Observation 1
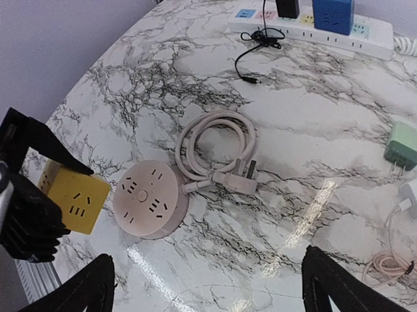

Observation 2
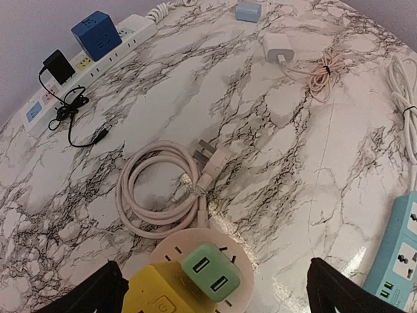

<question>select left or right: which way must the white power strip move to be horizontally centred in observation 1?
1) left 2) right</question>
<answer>1) left</answer>
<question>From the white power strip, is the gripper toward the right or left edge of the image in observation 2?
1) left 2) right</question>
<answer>2) right</answer>
